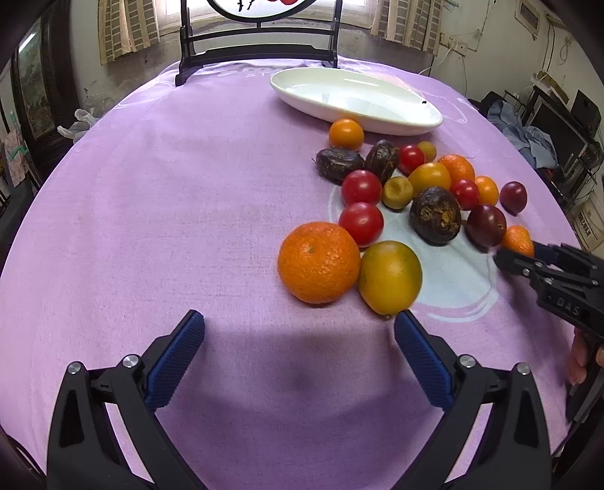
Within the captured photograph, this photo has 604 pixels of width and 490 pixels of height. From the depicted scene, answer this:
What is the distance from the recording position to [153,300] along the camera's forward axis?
12.2 centimetres

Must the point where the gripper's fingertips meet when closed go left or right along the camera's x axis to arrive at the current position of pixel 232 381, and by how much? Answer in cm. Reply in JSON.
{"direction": "left", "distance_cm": 3.4}

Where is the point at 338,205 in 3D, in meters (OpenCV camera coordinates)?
(0.031, -0.033, 0.175)

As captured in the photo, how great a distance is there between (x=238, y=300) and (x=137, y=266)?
0.260ft

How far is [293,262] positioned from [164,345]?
0.235 feet

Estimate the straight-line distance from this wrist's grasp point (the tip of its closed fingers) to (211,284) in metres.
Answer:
0.054

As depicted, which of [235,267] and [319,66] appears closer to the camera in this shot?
[235,267]

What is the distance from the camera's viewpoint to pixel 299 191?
180mm

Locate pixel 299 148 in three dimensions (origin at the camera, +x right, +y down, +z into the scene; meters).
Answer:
(0.001, -0.099, 0.215)

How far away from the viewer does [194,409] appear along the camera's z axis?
0.091 m

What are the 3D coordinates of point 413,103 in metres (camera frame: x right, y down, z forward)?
(0.196, -0.247, 0.305)

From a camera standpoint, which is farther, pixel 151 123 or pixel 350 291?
pixel 151 123

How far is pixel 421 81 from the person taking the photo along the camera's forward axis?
0.446 meters

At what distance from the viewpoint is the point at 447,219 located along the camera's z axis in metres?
0.147

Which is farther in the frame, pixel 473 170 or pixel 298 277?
pixel 473 170

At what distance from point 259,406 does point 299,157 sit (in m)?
0.199

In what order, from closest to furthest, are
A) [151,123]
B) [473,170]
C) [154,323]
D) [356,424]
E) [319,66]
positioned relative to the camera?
1. [356,424]
2. [154,323]
3. [473,170]
4. [151,123]
5. [319,66]

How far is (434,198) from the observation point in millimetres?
148

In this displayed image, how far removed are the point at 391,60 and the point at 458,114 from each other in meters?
0.818

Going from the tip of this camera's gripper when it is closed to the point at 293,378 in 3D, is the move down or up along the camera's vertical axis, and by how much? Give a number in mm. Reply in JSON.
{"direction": "down", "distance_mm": 33}

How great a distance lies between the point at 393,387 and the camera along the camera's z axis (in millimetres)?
103

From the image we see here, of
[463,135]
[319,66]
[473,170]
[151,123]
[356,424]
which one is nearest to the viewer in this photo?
[356,424]

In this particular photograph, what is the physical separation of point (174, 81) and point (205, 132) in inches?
12.73

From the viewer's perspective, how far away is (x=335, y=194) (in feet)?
0.599

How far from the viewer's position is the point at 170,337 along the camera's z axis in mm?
82

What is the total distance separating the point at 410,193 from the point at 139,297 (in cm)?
20.7

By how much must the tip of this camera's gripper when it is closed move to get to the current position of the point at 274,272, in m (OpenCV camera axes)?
(-0.015, -0.020, 0.010)
